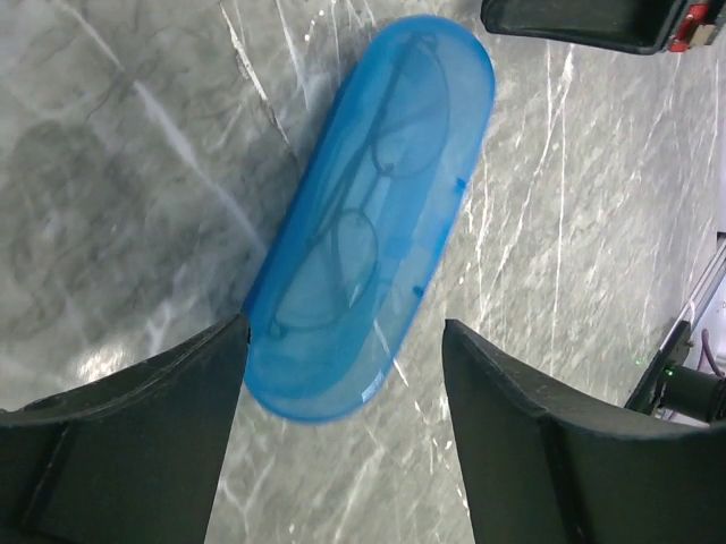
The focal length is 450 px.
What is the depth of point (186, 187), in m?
0.166
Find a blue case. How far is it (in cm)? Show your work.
Position in the image: (331, 305)
Edges: (282, 416), (455, 24)
Apparent span = √((455 − 282)² + (416 − 24)²) = 428 px
Actual span ≈ 19.3 cm
Distance from the camera = focal length × actual span / apparent span = 450 × 19.3 / 428 = 20.3 cm
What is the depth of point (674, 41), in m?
0.203
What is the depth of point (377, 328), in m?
0.213
